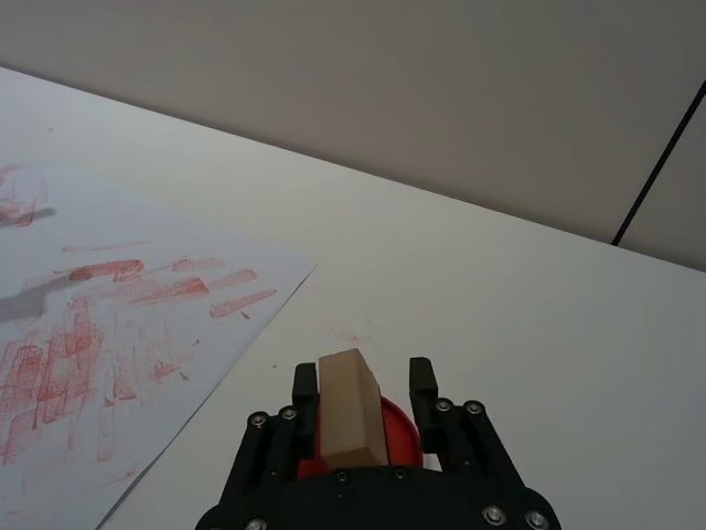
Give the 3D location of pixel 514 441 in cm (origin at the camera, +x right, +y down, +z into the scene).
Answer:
(8.0, 8.9, 21.7)

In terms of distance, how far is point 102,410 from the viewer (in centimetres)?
20.6

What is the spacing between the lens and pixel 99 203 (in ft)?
1.09

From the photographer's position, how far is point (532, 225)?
371 mm

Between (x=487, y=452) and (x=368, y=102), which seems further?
(x=368, y=102)

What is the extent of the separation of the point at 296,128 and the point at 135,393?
30.0 cm

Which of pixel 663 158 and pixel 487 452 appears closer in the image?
pixel 487 452

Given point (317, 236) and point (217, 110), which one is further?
point (217, 110)

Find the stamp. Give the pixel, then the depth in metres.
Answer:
[351, 414], 0.149 metres

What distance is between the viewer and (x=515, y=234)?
35.8 cm

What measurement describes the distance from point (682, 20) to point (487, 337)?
0.815ft

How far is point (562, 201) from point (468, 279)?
13.3 cm

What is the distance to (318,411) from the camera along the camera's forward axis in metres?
0.15

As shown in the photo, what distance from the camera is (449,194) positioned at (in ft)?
1.34

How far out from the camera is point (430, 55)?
0.35 metres

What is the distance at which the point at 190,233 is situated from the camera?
1.040 feet

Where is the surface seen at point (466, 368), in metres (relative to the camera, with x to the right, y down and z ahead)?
(0.064, 0.060, 0.251)

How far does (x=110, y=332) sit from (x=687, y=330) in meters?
0.37
